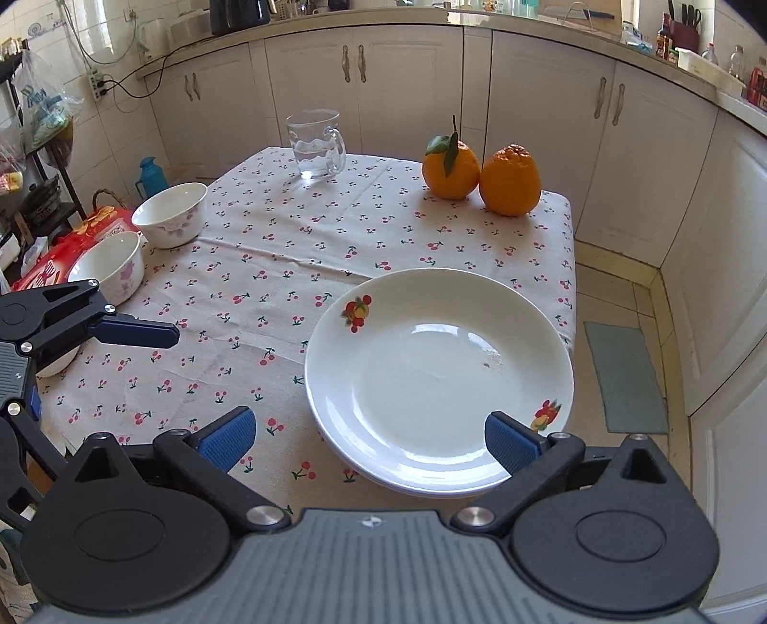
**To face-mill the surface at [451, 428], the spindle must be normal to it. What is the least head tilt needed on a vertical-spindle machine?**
~1°.

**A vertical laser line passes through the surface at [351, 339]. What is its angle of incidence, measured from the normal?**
~57°.

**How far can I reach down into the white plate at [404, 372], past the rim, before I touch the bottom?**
~0.042 m.

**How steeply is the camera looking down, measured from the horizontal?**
~47°.

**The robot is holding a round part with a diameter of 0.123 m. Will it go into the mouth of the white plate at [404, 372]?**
Yes.

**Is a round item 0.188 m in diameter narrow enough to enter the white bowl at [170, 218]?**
No.

